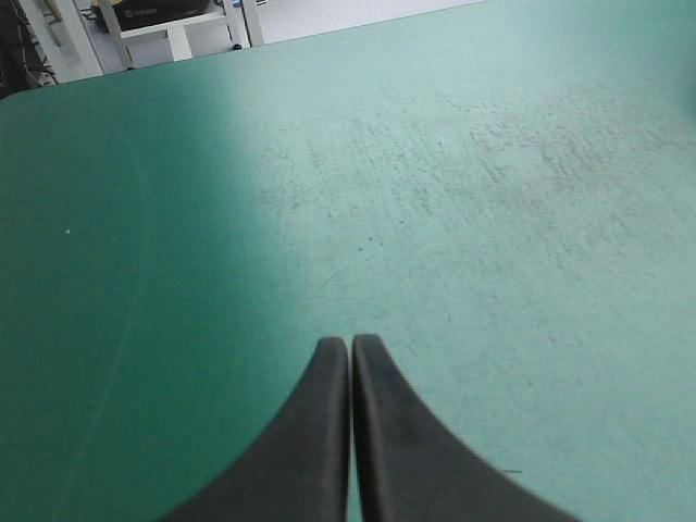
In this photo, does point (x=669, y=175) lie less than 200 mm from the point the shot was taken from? No.
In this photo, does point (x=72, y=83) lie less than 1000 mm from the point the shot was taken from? Yes.
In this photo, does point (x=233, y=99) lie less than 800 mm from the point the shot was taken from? Yes.
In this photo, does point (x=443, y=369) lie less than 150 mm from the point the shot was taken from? No.
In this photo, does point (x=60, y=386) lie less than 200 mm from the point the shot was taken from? No.
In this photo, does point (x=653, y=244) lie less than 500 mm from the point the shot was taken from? Yes.
